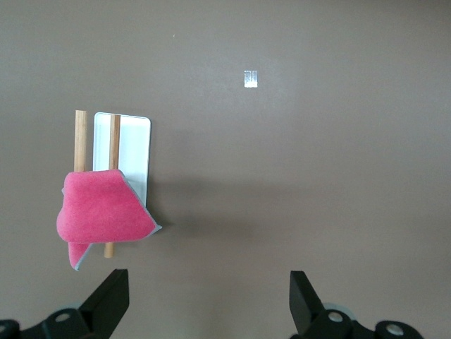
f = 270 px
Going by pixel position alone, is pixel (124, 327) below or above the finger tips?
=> In the image, pixel (124, 327) is below the finger tips.
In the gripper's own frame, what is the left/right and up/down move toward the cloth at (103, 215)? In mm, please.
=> To line the gripper up with the cloth at (103, 215) in its own frame, it should move 186 mm to the left and 29 mm down.
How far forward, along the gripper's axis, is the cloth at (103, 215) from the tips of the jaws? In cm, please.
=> The approach depth from the fingertips to the cloth at (103, 215) is about 26.4 cm.
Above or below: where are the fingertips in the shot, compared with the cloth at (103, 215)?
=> In the shot, the fingertips are below the cloth at (103, 215).
